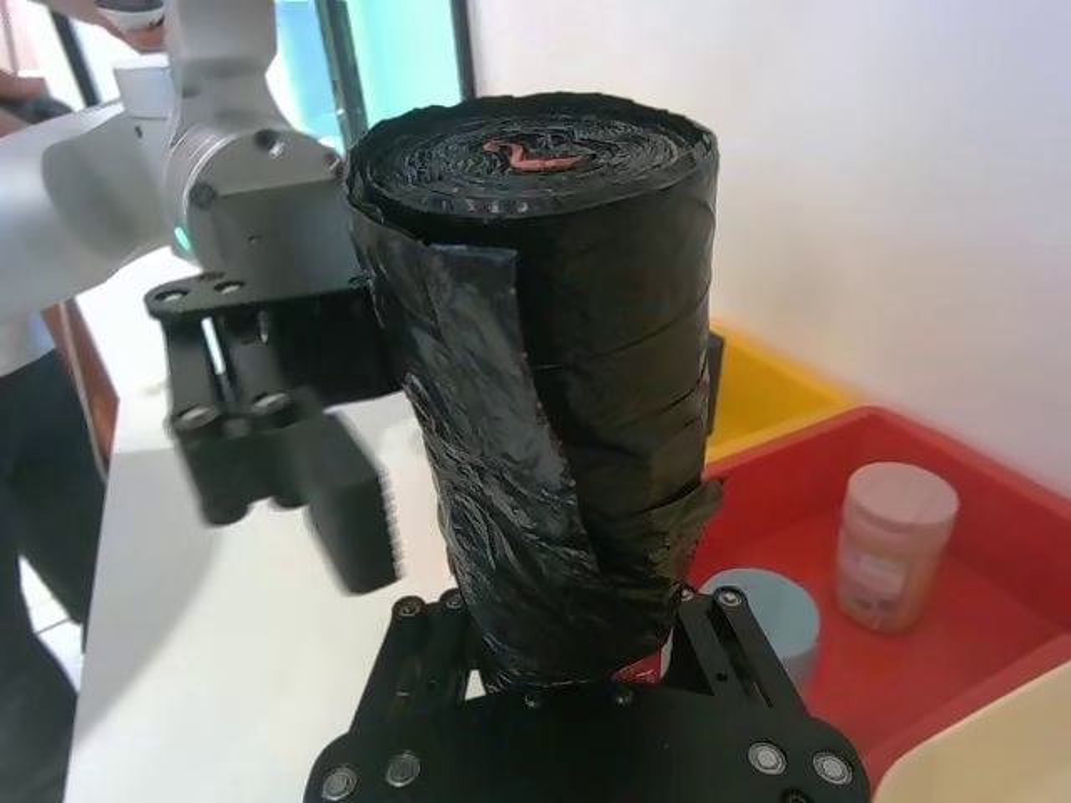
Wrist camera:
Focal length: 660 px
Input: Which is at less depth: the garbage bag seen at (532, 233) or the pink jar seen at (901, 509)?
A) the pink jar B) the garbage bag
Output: B) the garbage bag
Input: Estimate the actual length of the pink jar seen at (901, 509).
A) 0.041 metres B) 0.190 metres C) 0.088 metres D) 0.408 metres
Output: C) 0.088 metres
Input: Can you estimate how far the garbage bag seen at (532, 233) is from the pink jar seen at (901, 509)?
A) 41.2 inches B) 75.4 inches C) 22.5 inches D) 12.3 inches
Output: D) 12.3 inches
